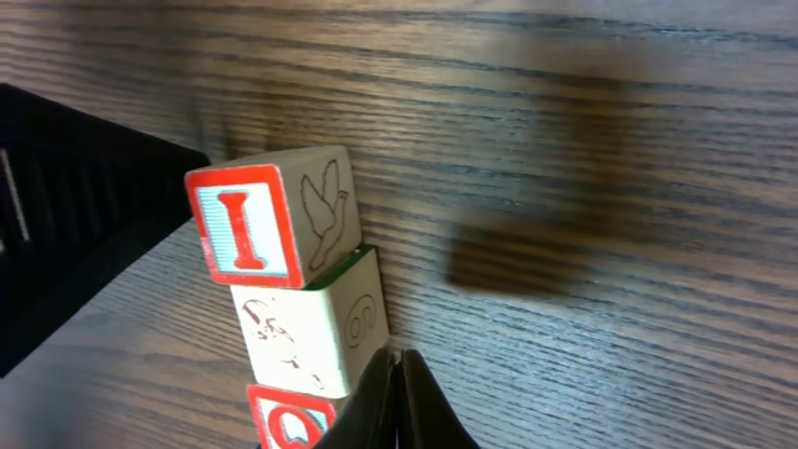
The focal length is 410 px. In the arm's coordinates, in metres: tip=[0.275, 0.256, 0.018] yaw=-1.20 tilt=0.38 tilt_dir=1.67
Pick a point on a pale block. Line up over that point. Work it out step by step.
Pale block: at (312, 331)
Where the gripper would land: (429, 313)
Offset right in the picture: about -0.021 m
Offset up in the picture: about 0.007 m, after correcting for the viewing angle (in raw pixels, the point is below the landing spot)
Picture right, in the arm's axes = (cos(yaw), sin(yaw)) = (cos(-1.20), sin(-1.20)) = (0.362, -0.932)
Picture up, in the arm's axes = (-sin(yaw), cos(yaw)) = (0.932, 0.362)
Move = offset right * picture right + offset up * picture up = -0.021 * (0.362, -0.932) + 0.007 * (0.932, 0.362) = (-0.001, 0.022) m
New position = tip + move = (0.275, 0.256) + (-0.001, 0.022) = (0.274, 0.278) m
Length of the move = sqrt((-0.001)^2 + 0.022^2) = 0.022 m
Already lined up (within 0.02 m)? 0.022 >= 0.02, so no
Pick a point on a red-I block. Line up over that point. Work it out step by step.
Red-I block: at (276, 218)
Where the gripper would land: (429, 313)
Offset right in the picture: about -0.028 m
Offset up in the picture: about 0.036 m
Picture right, in the arm's axes = (cos(yaw), sin(yaw)) = (cos(-1.20), sin(-1.20)) = (0.362, -0.932)
Picture up, in the arm's axes = (-sin(yaw), cos(yaw)) = (0.932, 0.362)
Move = offset right * picture right + offset up * picture up = -0.028 * (0.362, -0.932) + 0.036 * (0.932, 0.362) = (0.023, 0.039) m
New position = tip + move = (0.275, 0.256) + (0.023, 0.039) = (0.298, 0.295) m
Length of the move = sqrt(0.023^2 + 0.039^2) = 0.045 m
Already lined up (within 0.02 m)? 0.045 >= 0.02, so no
